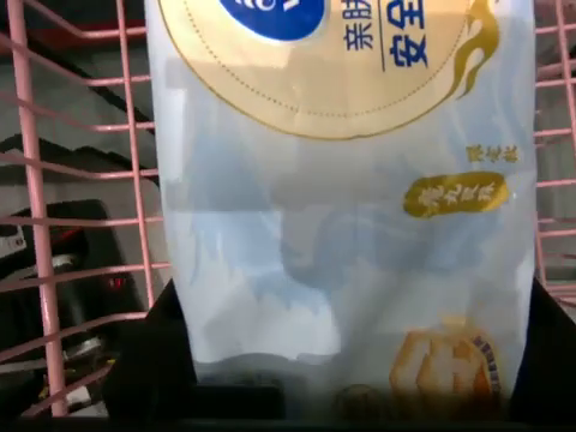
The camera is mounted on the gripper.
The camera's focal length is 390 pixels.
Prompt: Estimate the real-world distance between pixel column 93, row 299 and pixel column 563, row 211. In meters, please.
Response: About 0.836 m.

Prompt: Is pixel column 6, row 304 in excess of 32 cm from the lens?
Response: Yes

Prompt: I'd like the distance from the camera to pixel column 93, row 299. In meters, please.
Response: That's 0.642 m.

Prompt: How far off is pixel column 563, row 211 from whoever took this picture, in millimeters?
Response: Close to 692 mm.

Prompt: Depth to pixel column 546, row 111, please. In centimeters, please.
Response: About 71.0 cm from the camera.

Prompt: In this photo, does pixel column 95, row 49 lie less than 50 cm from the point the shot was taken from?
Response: No

